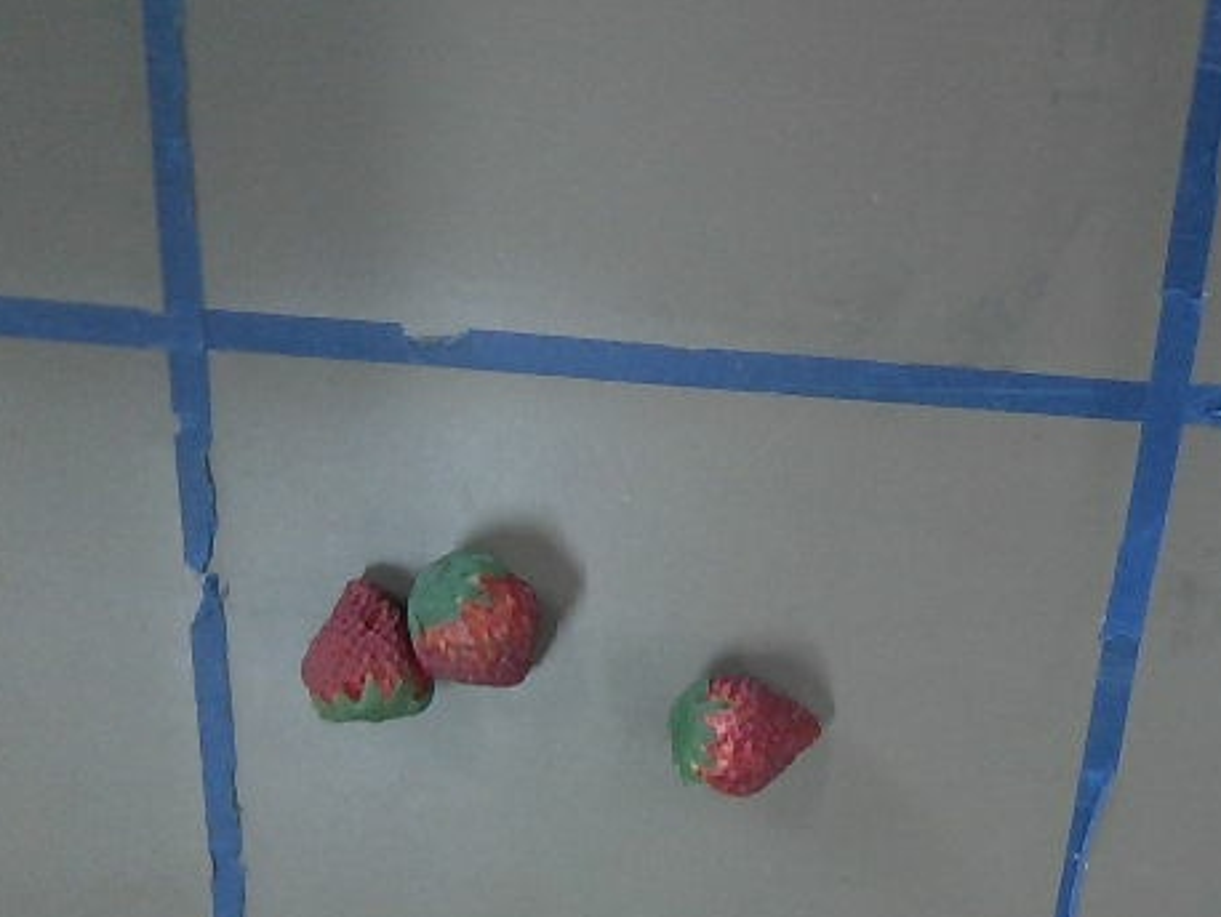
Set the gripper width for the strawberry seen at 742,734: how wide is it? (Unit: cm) roughly 3.2 centimetres
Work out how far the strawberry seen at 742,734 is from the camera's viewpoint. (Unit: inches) roughly 12.1 inches
